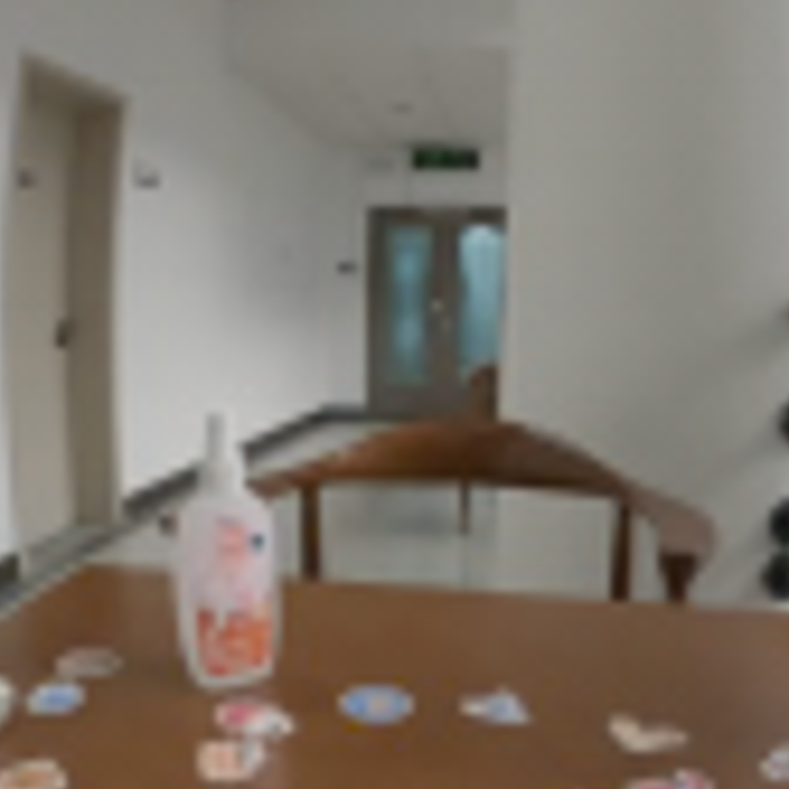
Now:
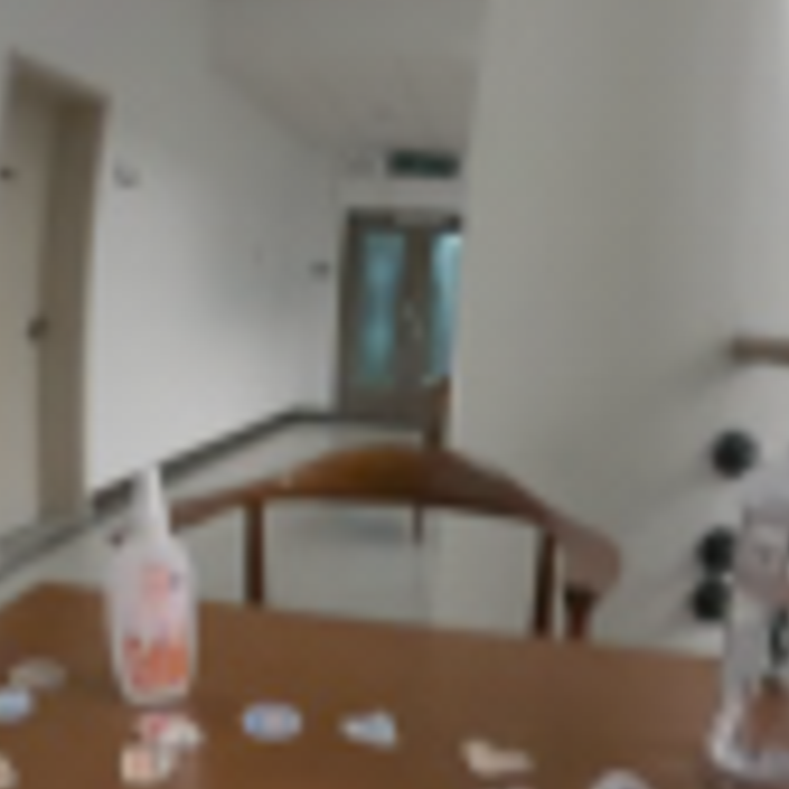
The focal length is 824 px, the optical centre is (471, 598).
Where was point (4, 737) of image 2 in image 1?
[51, 733]
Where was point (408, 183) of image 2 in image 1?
[431, 177]
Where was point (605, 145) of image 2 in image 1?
[654, 110]
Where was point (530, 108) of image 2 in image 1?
[573, 75]
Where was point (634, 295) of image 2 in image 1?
[692, 262]
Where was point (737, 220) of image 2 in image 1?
out of view
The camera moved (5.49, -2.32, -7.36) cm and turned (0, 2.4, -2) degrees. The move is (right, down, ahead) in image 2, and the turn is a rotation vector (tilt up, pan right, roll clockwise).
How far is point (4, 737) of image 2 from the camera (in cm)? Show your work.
Same point in image 1: (51, 733)
Lens distortion: too large to triangulate
Estimated depth ≈ 44.8 cm
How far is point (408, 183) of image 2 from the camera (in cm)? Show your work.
Same point in image 1: (431, 177)
Lens distortion: too large to triangulate
Estimated depth ≈ 662.3 cm
